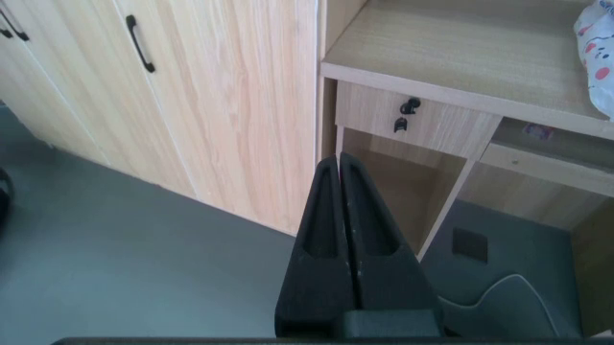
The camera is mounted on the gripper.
Is it more than 0.54m from the camera to point <595, 201>?
1) Yes 2) No
=> 1) Yes
Is it more than 0.8m from the camera to point <86, 126>?
1) Yes 2) No
=> 1) Yes
Is it more than 0.3m from the camera to point <472, 32>?
1) No 2) Yes
=> 2) Yes
Is it more than 2m from the camera to point <76, 183>?
1) Yes 2) No
=> 2) No
